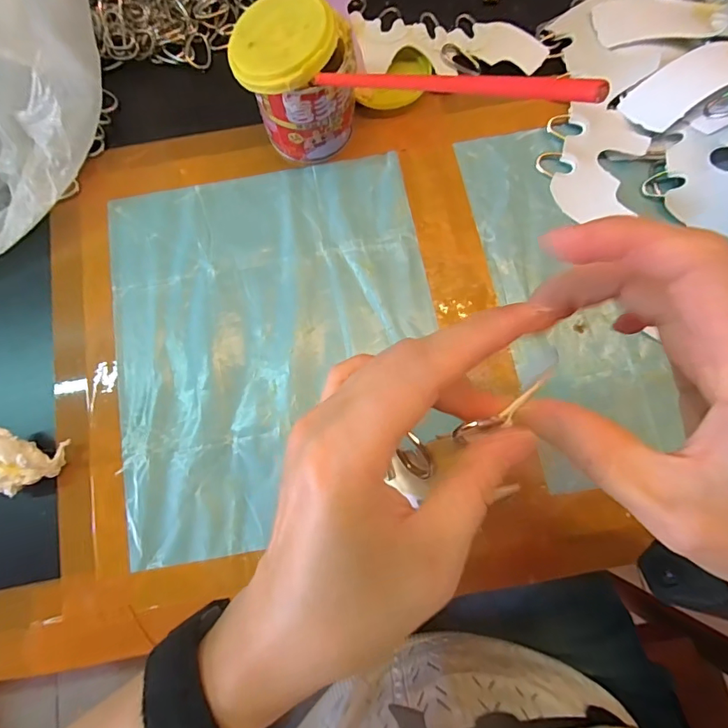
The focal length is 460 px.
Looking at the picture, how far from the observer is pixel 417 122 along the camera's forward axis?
0.324m

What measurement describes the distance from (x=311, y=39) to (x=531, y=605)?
0.442m

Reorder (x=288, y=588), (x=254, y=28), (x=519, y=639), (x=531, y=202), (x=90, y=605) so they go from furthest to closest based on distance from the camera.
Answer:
(x=519, y=639) → (x=531, y=202) → (x=90, y=605) → (x=254, y=28) → (x=288, y=588)

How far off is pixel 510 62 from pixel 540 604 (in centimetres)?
42.5

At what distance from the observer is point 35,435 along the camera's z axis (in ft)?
0.994

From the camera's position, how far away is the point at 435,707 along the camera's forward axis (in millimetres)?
336

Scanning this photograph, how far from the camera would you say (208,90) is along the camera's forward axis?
0.332m

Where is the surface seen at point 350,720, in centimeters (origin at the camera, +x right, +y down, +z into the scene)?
(-1.0, 25.4, 34.9)

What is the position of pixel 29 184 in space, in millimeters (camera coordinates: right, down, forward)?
(-221, -119, 286)

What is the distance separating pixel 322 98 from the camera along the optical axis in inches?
10.38

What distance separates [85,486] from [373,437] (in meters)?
0.241

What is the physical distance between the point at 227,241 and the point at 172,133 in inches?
4.19

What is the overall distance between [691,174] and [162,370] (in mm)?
371

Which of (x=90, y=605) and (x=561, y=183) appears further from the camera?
(x=561, y=183)

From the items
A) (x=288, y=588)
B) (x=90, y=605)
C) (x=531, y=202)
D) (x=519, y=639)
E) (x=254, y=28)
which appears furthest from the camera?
(x=519, y=639)

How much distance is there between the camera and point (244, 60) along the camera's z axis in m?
0.250

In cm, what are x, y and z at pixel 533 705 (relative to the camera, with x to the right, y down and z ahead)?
(11.8, 23.7, 34.3)

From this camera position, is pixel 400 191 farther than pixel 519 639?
No

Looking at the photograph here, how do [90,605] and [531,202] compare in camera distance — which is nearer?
[90,605]

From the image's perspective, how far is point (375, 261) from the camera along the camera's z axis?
0.309 meters

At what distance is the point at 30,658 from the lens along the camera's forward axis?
0.270m

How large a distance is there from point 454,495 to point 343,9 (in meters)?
0.343

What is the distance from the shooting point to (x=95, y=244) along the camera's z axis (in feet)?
1.023
